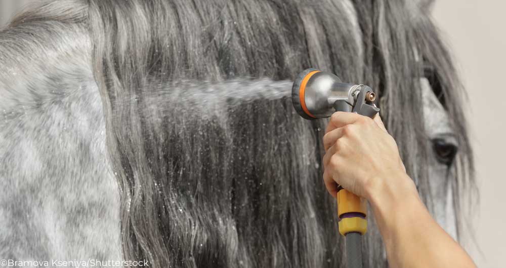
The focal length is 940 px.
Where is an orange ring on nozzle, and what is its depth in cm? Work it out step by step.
Location: (303, 92)
Edge pixels: (304, 112), (307, 73)
Apparent size = sqrt((307 - 304)^2 + (112 - 73)^2) = 39 px
Physical size: about 4.6 cm
Depth = focal length * physical size / apparent size = 940 * 4.6 / 39 = 110.9 cm
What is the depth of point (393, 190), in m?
1.002
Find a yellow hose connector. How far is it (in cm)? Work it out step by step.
Location: (351, 213)
Edge pixels: (346, 190), (355, 232)
Apparent size = sqrt((355 - 346)^2 + (232 - 190)^2) = 43 px
Physical size: about 4.8 cm
Depth = focal length * physical size / apparent size = 940 * 4.8 / 43 = 104.9 cm
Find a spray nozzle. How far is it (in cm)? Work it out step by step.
Location: (330, 96)
Edge pixels: (292, 90), (378, 109)
Apparent size = sqrt((378 - 292)^2 + (109 - 90)^2) = 88 px
Physical size: about 10.5 cm
Depth = focal length * physical size / apparent size = 940 * 10.5 / 88 = 112.2 cm
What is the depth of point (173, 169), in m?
1.210
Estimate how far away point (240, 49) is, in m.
1.267
